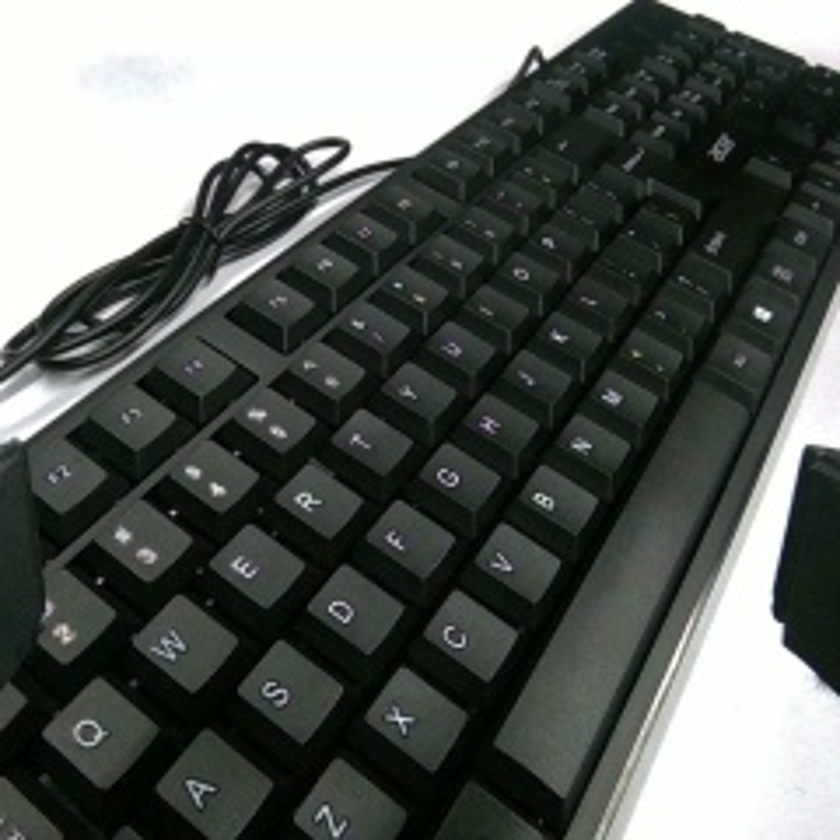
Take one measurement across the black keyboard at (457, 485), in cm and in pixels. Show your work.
Real size ~ 13.0 cm
Edges: (146, 354), (704, 590)
Apparent size = sqrt((704 - 146)**2 + (590 - 354)**2) = 606 px
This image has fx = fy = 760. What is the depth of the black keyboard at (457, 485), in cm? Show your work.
Distance from the camera = focal length * real size / apparent size = 760 * 13.0 / 606 = 16.3 cm
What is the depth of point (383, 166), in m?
0.259
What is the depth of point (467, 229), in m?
0.214
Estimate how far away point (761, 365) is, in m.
0.198
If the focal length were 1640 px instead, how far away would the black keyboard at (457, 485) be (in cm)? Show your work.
Distance from the camera = focal length * real size / apparent size = 1640 * 13.0 / 606 = 35.2 cm
